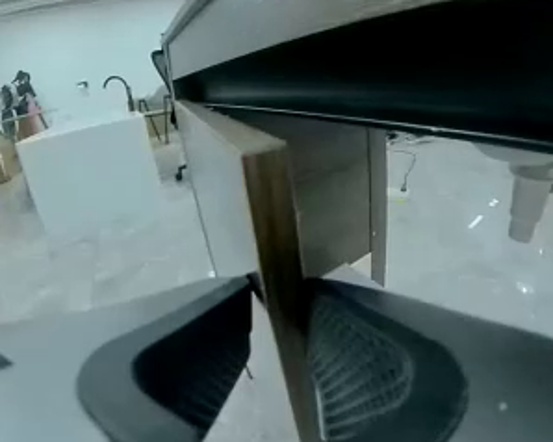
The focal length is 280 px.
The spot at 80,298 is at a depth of 39.8 inches.
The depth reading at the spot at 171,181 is 85.1 inches.
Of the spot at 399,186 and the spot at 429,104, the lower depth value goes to the spot at 429,104.
